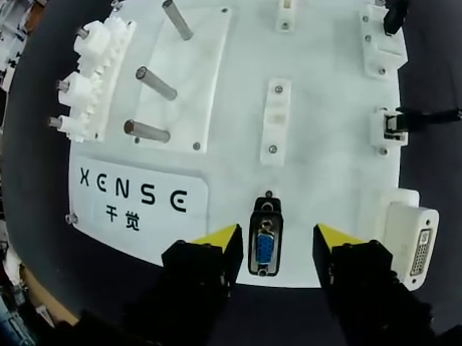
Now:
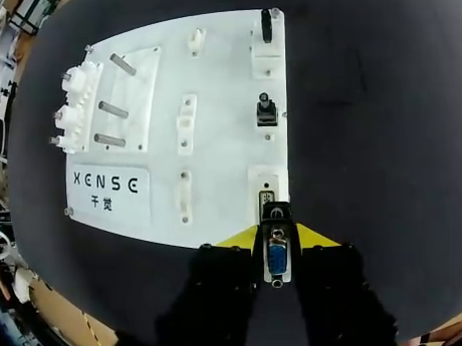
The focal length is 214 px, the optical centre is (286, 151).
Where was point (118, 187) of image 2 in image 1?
[151, 199]
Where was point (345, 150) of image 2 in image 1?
[442, 172]
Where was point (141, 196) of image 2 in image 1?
[191, 217]
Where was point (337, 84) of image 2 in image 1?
[438, 98]
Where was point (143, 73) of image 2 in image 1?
[203, 40]
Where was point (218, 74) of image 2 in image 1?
[320, 60]
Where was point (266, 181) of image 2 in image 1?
[428, 217]
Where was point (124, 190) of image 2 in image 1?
[161, 205]
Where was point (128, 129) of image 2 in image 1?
[175, 117]
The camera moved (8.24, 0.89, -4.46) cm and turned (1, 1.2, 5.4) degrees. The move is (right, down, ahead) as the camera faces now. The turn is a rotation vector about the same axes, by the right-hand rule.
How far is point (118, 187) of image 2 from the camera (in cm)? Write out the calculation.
In image 1: (151, 199)
Lens distortion: too large to triangulate
Depth by eye ≈ 17.1 cm
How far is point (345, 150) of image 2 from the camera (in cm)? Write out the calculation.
In image 1: (442, 172)
Lens distortion: too large to triangulate
Depth by eye ≈ 20.2 cm
